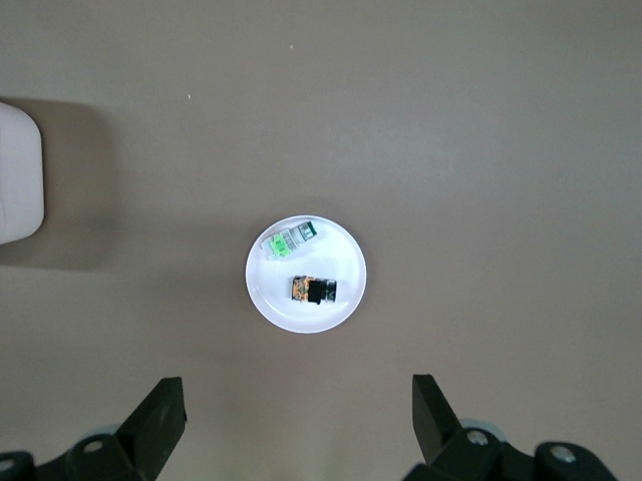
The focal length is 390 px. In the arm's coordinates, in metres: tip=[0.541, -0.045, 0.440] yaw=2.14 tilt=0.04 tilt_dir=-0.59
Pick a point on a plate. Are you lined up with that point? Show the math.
Plate: at (331, 256)
Going straight down, the gripper lands at: (324, 243)
Offset right in the image ≈ 0.011 m
Offset up in the image ≈ -0.021 m
Image right, in the arm's axes = (cos(yaw), sin(yaw)) = (cos(2.14), sin(2.14)) = (-0.539, 0.842)
Image up, in the arm's axes = (-sin(yaw), cos(yaw)) = (-0.842, -0.539)
Move = offset right × image right + offset up × image up = 0.011 × (-0.539, 0.842) + (-0.021) × (-0.842, -0.539) = (0.012, 0.021) m
Goal = tip + move = (0.541, -0.045) + (0.012, 0.021) = (0.553, -0.024) m
Distance to move = √(0.012² + 0.021²) = 0.024 m
Lined up (within 0.02 m)? 0.024 ≥ 0.02, so no
